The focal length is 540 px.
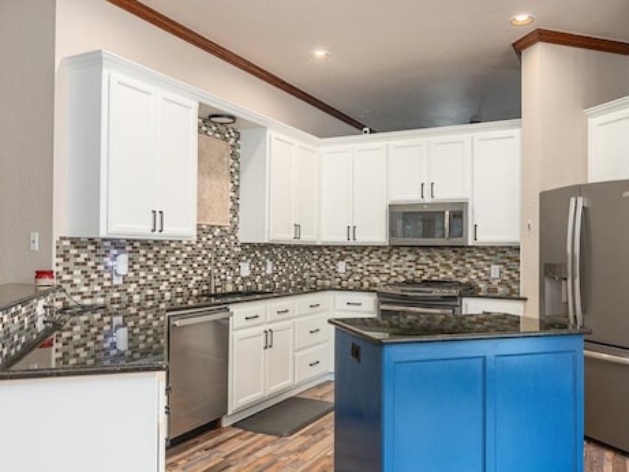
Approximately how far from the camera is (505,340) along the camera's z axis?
2.38 meters

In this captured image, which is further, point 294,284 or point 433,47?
point 294,284

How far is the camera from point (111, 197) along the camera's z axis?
3232 mm

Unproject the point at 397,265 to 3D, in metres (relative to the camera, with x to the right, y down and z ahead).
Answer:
(0.90, 0.32, 5.84)

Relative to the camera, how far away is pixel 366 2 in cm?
380

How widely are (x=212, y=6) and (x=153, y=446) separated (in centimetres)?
318

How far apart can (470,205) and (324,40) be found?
1.99 m

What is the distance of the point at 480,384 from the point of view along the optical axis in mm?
2343

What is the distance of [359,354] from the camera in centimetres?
245

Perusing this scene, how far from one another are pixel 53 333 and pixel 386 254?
4.08 m

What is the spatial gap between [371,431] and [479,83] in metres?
4.31

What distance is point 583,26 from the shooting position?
13.8ft

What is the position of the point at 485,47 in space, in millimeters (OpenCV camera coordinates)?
(1429, -1579, 4593)

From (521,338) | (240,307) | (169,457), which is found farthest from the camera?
(240,307)

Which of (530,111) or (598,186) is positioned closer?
(598,186)

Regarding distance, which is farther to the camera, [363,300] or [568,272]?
[363,300]

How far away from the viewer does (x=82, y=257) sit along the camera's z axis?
3.40 metres

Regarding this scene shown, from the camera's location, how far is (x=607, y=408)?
11.5ft

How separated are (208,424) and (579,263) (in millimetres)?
2823

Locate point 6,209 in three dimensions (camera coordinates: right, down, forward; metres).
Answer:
(-1.94, -0.17, 3.45)

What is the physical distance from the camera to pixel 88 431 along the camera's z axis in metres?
1.61

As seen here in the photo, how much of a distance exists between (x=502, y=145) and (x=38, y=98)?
12.3ft

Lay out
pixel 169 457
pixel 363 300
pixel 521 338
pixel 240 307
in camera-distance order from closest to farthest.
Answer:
1. pixel 521 338
2. pixel 169 457
3. pixel 240 307
4. pixel 363 300
